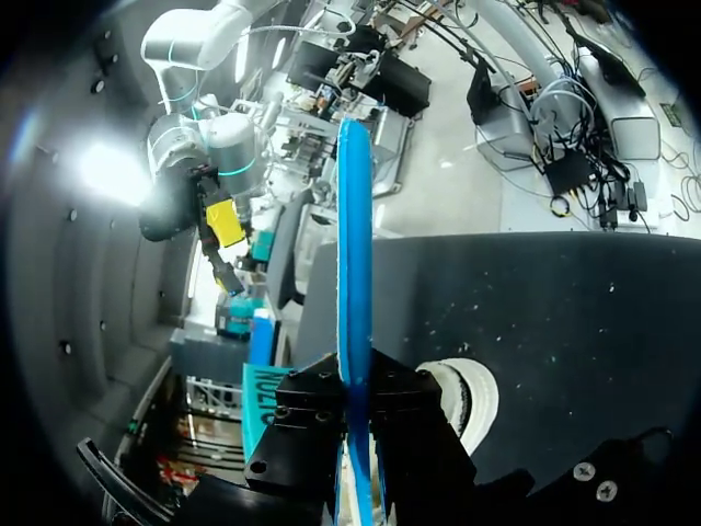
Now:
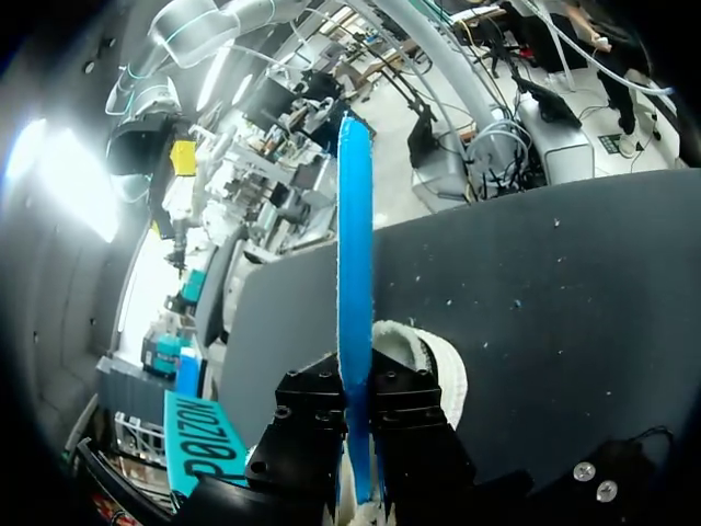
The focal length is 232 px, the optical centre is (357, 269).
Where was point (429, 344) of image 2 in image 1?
[469, 387]
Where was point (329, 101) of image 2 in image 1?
[374, 54]
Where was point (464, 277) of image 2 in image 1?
[516, 318]
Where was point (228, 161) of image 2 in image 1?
[281, 126]
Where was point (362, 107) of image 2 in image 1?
[410, 55]
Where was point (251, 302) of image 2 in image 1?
[323, 279]
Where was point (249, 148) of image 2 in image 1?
[300, 111]
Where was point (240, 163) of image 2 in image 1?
[293, 126]
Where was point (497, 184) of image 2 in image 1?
[564, 146]
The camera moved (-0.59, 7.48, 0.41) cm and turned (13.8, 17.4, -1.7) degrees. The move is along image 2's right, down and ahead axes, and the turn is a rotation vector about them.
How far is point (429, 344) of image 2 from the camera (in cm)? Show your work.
Match in image 1: (469, 387)
Lens distortion: too large to triangulate
Depth by eye ≈ 12.6 cm
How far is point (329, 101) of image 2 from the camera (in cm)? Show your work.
Match in image 1: (374, 54)
Lens distortion: too large to triangulate
Depth by eye ≈ 175.3 cm
